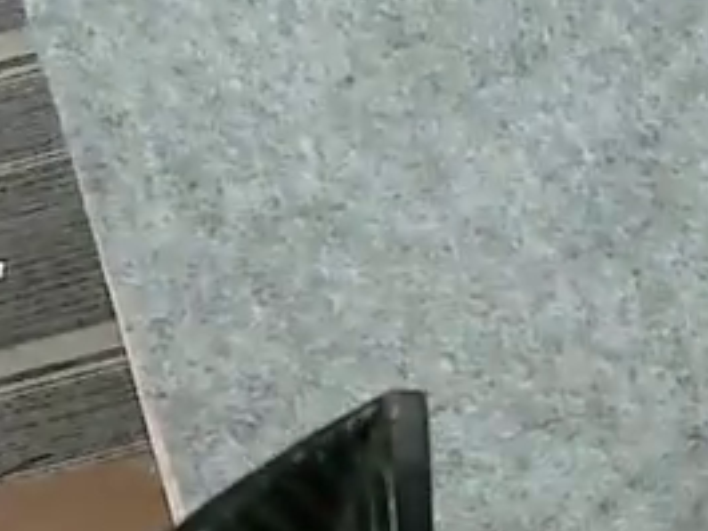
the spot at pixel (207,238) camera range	22.6 centimetres
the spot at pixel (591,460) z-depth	22.2 centimetres
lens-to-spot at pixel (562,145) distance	21.4 centimetres
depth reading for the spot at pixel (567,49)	21.2 centimetres
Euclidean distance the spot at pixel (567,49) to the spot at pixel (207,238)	7.4 centimetres
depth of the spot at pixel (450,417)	22.4 centimetres
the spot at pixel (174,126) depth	22.4 centimetres
